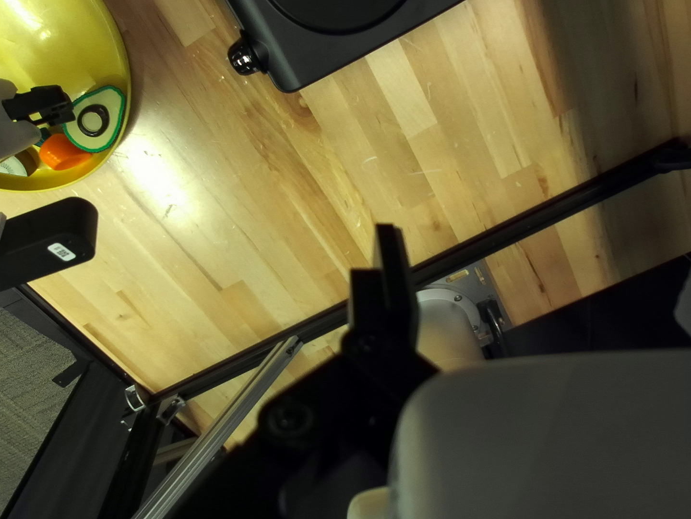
which farther pixel 91,467 or pixel 37,253 ... pixel 91,467
larger camera distance pixel 319,119 or pixel 267,258 ... pixel 267,258
pixel 279,183 depth estimate (cm) ... 55.1
pixel 227,117 camera range (cm) ... 50.8
pixel 351,22 distance to camera (cm) ... 40.5
